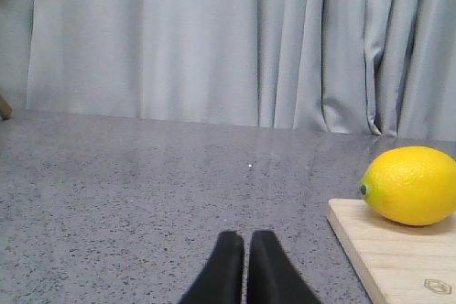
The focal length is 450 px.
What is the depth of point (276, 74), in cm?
73.7
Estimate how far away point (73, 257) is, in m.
0.33
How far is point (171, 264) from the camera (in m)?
0.33
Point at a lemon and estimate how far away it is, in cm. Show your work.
Position in the image: (413, 184)
Opposite edges: (401, 223), (427, 146)
Size in the image = √((427 - 401)² + (223 - 146)²) = 81 px
True size ≈ 6.8 cm
Distance from the camera = focal length · true size / size in the image = 450 · 6.8 / 81 = 37.8 cm
